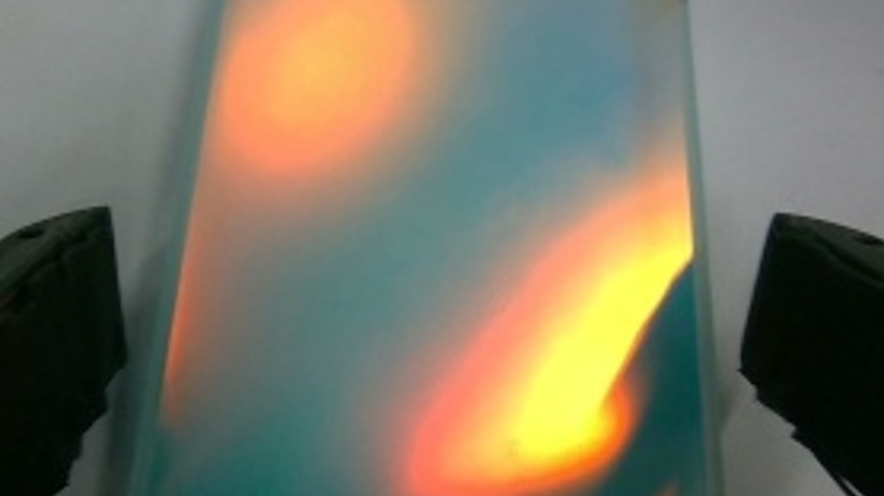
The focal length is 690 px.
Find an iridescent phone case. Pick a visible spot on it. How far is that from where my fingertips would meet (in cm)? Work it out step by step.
Where the fingertips would meet: pixel (427, 262), depth ≈ 11.4 cm
Iridescent phone case: pixel (427, 430), depth ≈ 9.6 cm
Forward = object depth − fingertip depth = 9.6 − 11.4 = -1.8 cm
Right of the fingertips ≈ -0.1 cm
Down from the fingertips ≈ 2.2 cm
Distance = √(forward² + right² + down²) = √((-1.8)² + (-0.1)² + 2.2²) = 2.8 cm
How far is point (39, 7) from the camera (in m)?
0.112
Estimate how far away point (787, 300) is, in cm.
7.7
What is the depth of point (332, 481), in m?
0.093
